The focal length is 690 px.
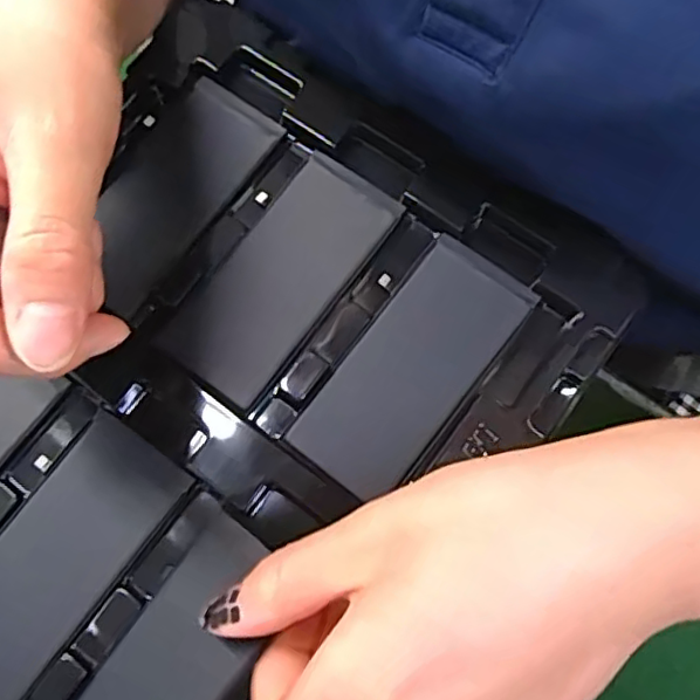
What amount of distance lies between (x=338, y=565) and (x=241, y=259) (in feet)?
0.421

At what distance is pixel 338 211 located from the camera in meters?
0.271

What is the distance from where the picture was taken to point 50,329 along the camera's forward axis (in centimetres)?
16.2

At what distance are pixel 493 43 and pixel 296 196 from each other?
0.326 feet

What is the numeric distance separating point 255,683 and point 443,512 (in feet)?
0.260

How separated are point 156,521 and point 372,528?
9.2cm

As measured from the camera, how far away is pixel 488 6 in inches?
7.47

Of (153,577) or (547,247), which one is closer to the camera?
(153,577)

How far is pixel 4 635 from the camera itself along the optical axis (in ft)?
0.726

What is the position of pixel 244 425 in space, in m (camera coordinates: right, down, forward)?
(-0.039, 0.028, 0.246)

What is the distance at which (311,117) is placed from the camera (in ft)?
0.918

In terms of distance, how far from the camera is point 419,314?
0.855 feet

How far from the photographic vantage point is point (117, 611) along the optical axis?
0.228 metres

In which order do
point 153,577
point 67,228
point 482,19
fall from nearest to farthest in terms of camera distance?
point 67,228 → point 482,19 → point 153,577

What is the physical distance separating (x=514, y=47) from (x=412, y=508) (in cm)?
12.7

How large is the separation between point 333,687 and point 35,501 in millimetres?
135

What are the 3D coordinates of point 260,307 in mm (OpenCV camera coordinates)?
(-34, -16, 258)

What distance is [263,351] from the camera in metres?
0.254

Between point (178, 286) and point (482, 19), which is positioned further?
point (178, 286)

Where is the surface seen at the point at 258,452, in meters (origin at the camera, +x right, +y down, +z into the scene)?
(-0.033, 0.037, 0.244)

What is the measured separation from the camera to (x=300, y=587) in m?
0.186

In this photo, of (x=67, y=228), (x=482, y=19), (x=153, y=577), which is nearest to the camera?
(x=67, y=228)
